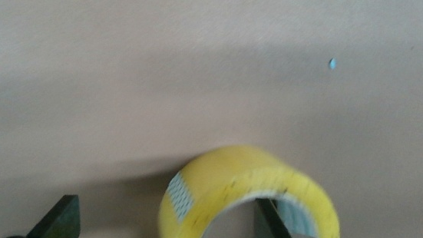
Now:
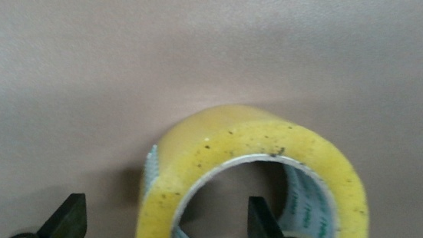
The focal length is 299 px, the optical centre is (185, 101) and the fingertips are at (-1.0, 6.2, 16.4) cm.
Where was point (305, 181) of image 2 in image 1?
[295, 216]
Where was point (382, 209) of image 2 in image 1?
[347, 237]
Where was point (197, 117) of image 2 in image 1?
[218, 156]
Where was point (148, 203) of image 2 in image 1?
[183, 225]
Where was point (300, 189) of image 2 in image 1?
[289, 223]
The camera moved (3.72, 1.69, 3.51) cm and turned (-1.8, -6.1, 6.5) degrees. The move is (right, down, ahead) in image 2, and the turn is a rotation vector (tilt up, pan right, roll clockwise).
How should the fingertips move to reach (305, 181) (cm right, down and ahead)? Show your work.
Same point in image 1: (295, 216)
Lens distortion: small
With the camera's turn undone = (295, 216) rotated by (1.8, 6.1, -6.5) degrees = (344, 195)
Shift in x = 344 - 305 = 39 px
Pixels from centre = 344 - 185 = 159 px
Depth = (focal length × move right - pixels from centre × move ahead) / shift = (299 × 3.72 - 159 × 3.51) / 39 = (1112.28 - 558.09) / 39 = 554.19 / 39 = 14.2 cm
Right of the camera = (x - centre x) × depth / focal length = (305 - 185) × 14.2 / 299 = 5.7 cm
Down from the camera = (y - centre y) × depth / focal length = (181 - 101) × 14.2 / 299 = 3.8 cm
Offset = (right, down, depth) - fingertips = (5.7, 3.8, 14.2) - (-1.0, 6.2, 16.4) = (6.7, -2.4, -2.2) cm
Would closing now pinch that exact spot? no
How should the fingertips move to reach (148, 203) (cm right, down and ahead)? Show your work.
Same point in image 1: (183, 225)
Lens distortion: small
With the camera's turn undone = (183, 225) rotated by (1.8, 6.1, -6.5) degrees = (228, 213)
Shift in x = 228 - 148 = 80 px
Pixels from centre = 228 - 185 = 43 px
Depth = (focal length × move right - pixels from centre × move ahead) / shift = (299 × 3.72 - 43 × 3.51) / 80 = (1112.28 - 150.93) / 80 = 961.35 / 80 = 12.0 cm
Right of the camera = (x - centre x) × depth / focal length = (148 - 185) × 12.0 / 299 = -1.5 cm
Down from the camera = (y - centre y) × depth / focal length = (203 - 101) × 12.0 / 299 = 4.1 cm
Offset = (right, down, depth) - fingertips = (-1.5, 4.1, 12.0) - (-1.0, 6.2, 16.4) = (-0.5, -2.1, -4.4) cm
Would closing now pinch that exact spot? no
